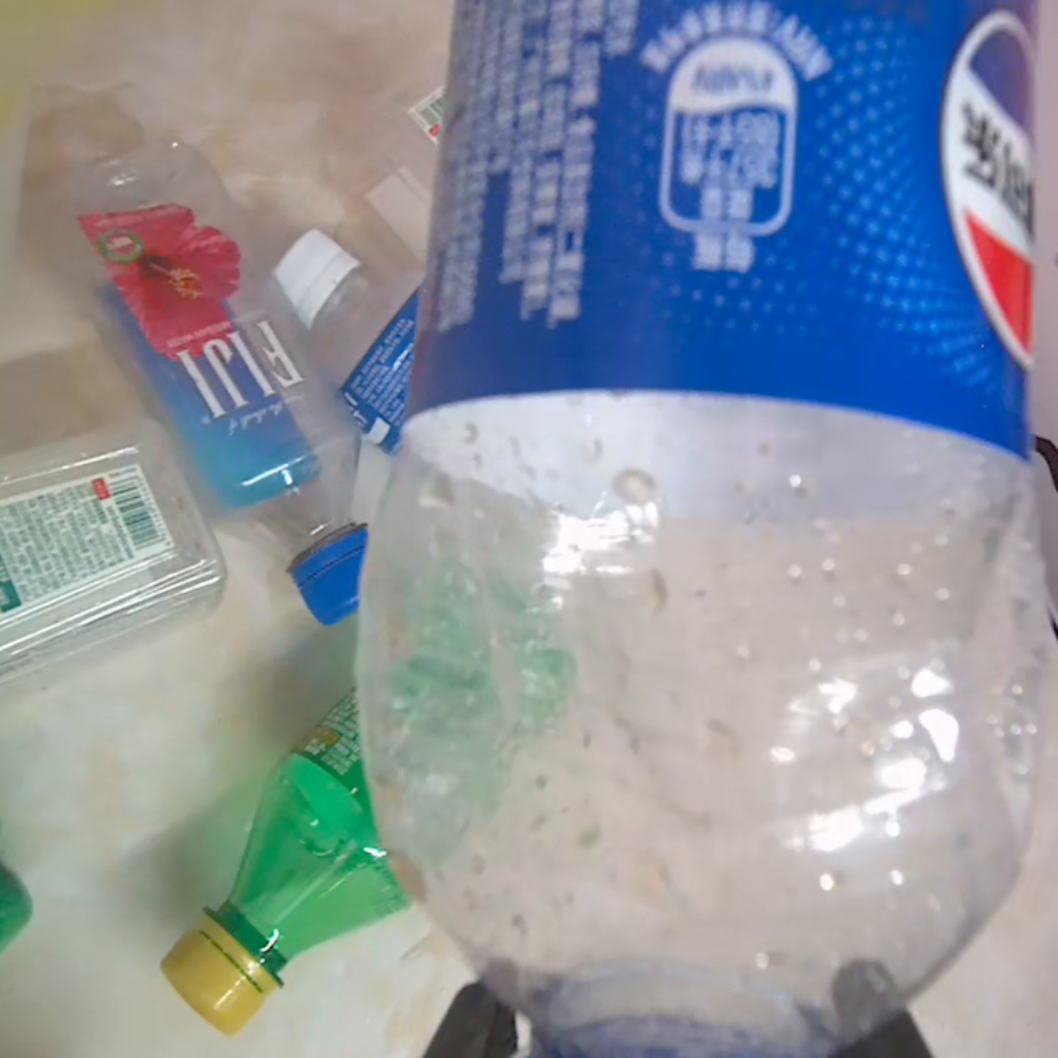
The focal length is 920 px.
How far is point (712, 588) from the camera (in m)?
0.061
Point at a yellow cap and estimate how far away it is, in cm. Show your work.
Position in the image: (220, 977)
Opposite edges: (179, 942), (255, 1011)
Span in the image = sqrt((255 - 179)**2 + (1011 - 942)**2) = 103 px
Physical span ~ 2.9 cm
Depth = focal length * physical span / span in the image = 920 * 2.9 / 103 = 25.9 cm
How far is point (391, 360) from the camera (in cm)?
32.7
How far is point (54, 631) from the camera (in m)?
0.252
